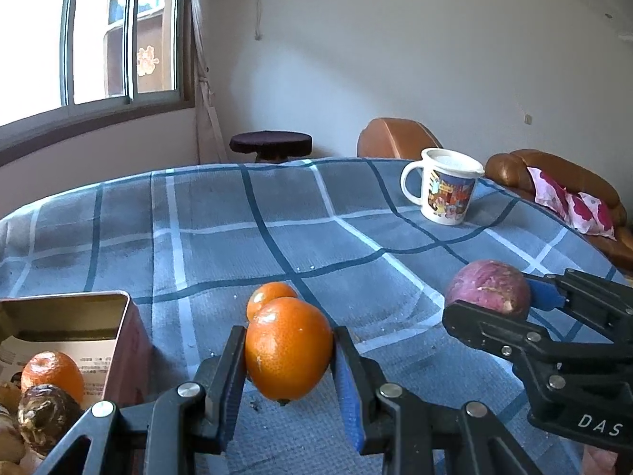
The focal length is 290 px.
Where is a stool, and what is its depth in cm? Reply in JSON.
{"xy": [270, 145], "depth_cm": 194.9}
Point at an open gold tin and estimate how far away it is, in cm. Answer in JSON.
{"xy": [60, 311], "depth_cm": 17.3}
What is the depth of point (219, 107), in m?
2.346
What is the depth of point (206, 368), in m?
0.092
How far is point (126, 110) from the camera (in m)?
1.335
